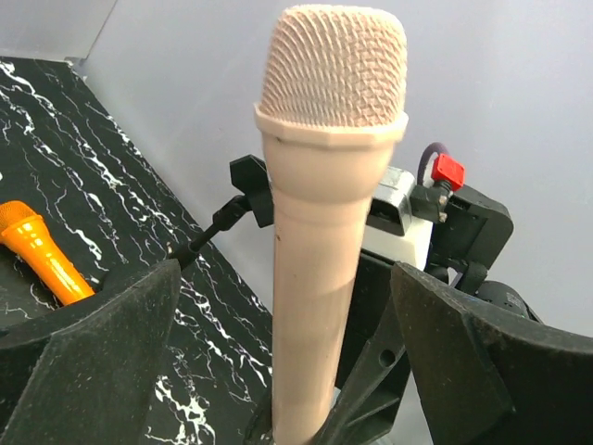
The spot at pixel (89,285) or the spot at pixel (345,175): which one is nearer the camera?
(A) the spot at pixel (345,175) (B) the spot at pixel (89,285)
(A) the spot at pixel (345,175)
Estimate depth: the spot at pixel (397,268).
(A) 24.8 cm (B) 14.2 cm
(B) 14.2 cm
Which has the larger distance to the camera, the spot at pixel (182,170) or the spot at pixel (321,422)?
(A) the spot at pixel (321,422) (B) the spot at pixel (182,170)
(B) the spot at pixel (182,170)
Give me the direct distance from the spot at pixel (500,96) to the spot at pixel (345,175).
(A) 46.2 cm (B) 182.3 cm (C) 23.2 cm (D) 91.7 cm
(A) 46.2 cm
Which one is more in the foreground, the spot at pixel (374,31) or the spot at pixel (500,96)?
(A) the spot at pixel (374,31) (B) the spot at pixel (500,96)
(A) the spot at pixel (374,31)
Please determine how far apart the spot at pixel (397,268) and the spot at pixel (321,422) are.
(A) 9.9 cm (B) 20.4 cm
(A) 9.9 cm
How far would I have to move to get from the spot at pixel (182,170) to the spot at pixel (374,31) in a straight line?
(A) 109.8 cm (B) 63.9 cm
(B) 63.9 cm
